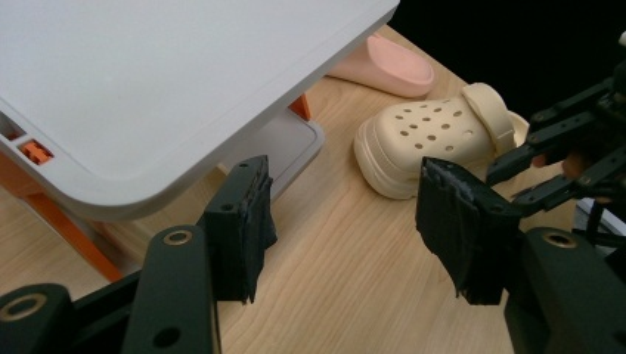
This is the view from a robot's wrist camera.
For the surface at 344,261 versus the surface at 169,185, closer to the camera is the surface at 169,185.
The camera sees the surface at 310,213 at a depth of 31.3 cm.
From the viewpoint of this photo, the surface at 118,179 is 10.3 cm away.
